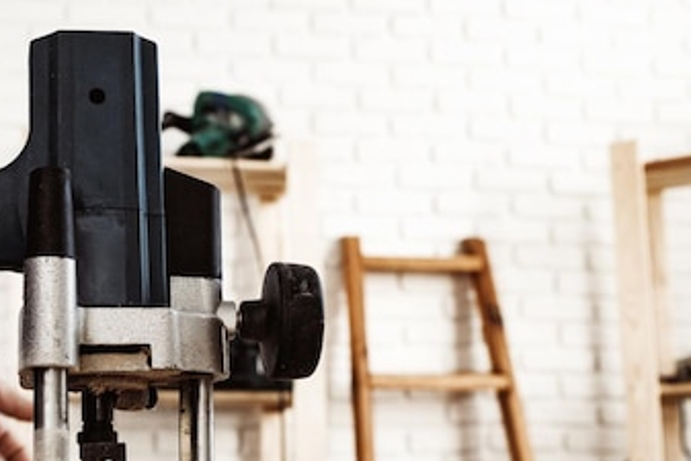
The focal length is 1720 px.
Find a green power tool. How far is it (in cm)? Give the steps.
Pixel: (224, 128)
Endpoints: (163, 121), (273, 132)
Size in the image = √((273 − 163)² + (132 − 121)²) = 111 px
Actual size ≈ 27.9 cm
Distance = focal length × actual size / size in the image = 1720 × 27.9 / 111 = 432.3 cm
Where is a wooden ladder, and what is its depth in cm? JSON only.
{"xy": [439, 384], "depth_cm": 446.4}
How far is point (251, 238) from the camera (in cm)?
458.3
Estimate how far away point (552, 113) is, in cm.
483.9
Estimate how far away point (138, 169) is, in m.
2.313
